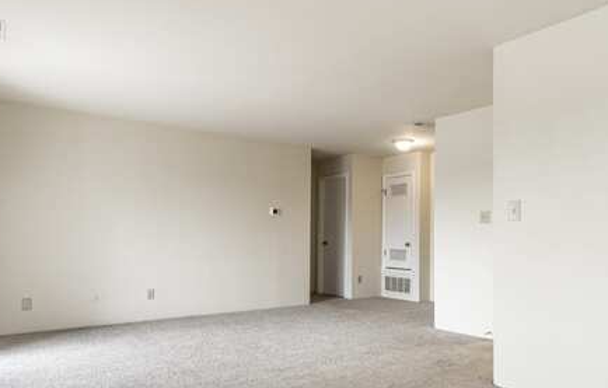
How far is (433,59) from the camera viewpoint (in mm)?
3983

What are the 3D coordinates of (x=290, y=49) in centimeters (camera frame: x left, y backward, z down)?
(9, -390, -113)

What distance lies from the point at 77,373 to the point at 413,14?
3.76 metres

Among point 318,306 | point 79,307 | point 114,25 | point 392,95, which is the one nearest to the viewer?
point 114,25

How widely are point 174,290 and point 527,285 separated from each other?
4762 mm

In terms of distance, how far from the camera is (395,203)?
325 inches

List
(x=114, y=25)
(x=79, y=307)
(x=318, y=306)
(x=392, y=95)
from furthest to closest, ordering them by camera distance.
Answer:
(x=318, y=306), (x=79, y=307), (x=392, y=95), (x=114, y=25)

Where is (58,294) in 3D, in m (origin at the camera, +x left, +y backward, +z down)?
(2.88, -5.79, 1.20)

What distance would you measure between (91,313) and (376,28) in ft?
15.8

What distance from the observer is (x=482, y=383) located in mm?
3444

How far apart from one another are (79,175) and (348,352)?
154 inches

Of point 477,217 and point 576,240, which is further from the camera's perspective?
point 477,217

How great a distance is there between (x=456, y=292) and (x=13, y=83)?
5.19m

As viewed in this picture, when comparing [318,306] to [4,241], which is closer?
[4,241]

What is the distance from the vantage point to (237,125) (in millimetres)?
6496

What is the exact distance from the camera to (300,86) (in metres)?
4.78

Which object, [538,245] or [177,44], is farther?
[177,44]

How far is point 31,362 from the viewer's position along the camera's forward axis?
4300 mm

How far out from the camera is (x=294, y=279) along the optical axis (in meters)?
7.65

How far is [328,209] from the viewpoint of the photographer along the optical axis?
9076 mm

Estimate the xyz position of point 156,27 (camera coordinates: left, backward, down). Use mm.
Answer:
(1034, -3583, -1170)

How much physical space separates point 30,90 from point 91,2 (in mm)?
2440

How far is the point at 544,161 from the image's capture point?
3229 mm
